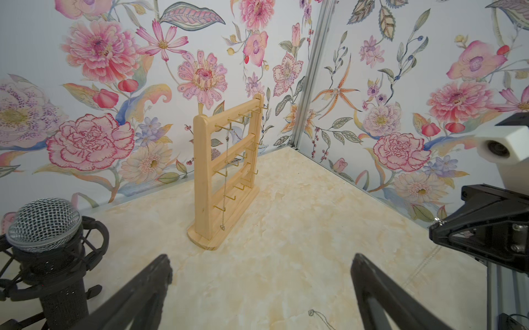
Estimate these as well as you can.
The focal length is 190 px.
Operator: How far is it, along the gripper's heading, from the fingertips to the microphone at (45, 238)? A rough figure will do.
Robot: approximately 0.07 m
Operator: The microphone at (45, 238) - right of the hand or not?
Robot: no
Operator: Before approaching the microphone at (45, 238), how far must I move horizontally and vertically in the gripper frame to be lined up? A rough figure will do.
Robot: 0.22 m left, 0.06 m down
